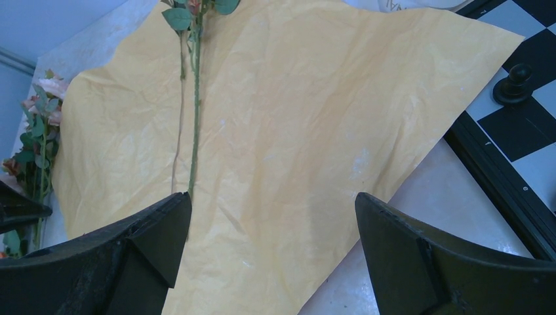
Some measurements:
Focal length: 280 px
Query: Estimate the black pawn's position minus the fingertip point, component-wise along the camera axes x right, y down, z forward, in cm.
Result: (15.7, -6.5, 3.4)
